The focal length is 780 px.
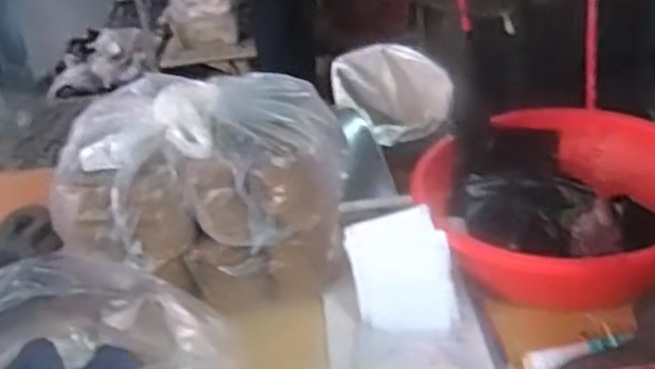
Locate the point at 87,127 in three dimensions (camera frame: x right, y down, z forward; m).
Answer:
(-0.366, -0.086, 1.208)

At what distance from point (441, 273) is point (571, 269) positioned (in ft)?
0.671

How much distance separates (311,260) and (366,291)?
0.316ft

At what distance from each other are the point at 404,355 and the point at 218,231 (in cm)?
30.0

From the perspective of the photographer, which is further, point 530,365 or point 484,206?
point 484,206

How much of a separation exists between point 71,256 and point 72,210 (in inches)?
2.70

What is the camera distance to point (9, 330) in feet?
3.243

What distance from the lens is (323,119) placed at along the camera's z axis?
1.172 m

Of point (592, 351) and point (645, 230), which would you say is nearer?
point (592, 351)

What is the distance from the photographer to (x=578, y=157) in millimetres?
1266

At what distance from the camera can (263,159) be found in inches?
41.44

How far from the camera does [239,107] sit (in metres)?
1.122

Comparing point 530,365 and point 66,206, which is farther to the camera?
point 66,206

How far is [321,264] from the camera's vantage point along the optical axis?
1.110 m

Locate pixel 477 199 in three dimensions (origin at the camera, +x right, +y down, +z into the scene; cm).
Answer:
(21.6, 2.2, 112.7)

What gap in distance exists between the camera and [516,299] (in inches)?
43.05

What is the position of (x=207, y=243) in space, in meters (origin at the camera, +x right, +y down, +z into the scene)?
(-0.170, 0.083, 1.110)

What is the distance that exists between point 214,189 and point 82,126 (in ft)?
0.949

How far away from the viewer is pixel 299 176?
107.7 centimetres

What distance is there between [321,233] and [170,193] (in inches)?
8.48

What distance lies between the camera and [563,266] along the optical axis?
1.093 m
